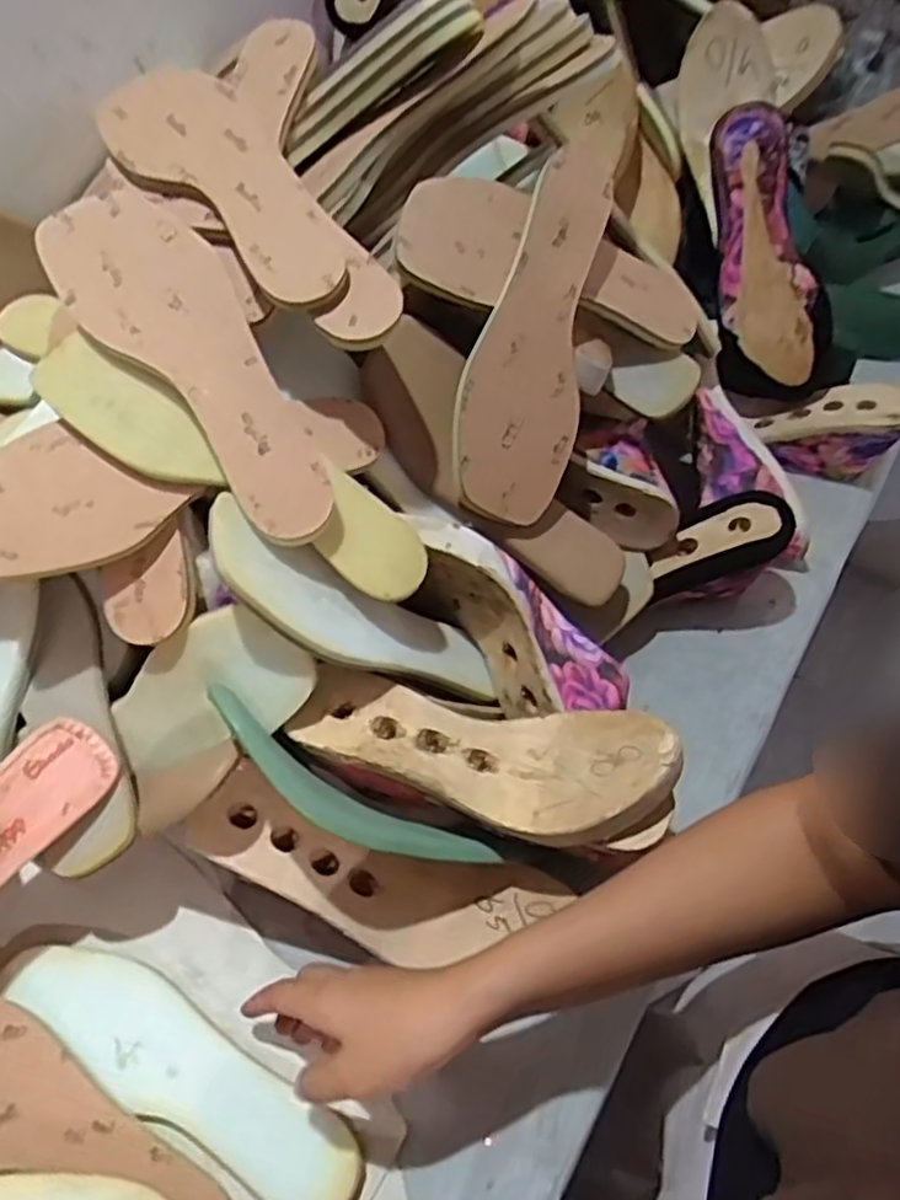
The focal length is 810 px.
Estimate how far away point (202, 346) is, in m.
0.460
